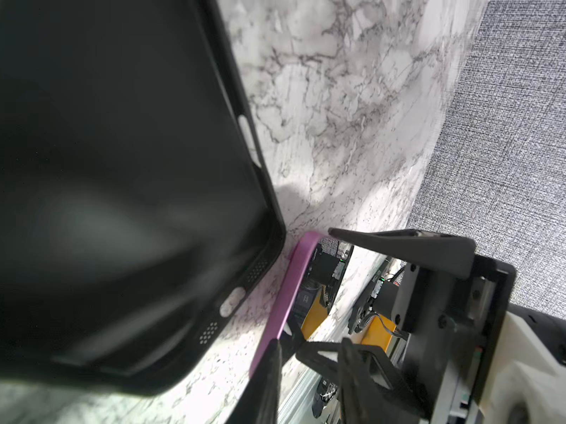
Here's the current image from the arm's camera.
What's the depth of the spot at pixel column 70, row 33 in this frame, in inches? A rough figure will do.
Close to 2 in.
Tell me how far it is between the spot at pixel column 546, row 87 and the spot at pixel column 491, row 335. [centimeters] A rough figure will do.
approx 62 cm
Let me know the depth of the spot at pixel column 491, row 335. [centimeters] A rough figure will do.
12 cm, roughly.
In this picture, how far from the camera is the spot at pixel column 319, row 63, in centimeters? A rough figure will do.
That's 10 cm.
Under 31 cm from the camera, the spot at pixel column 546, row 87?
No
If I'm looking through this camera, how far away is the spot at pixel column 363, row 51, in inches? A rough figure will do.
5 in or so.
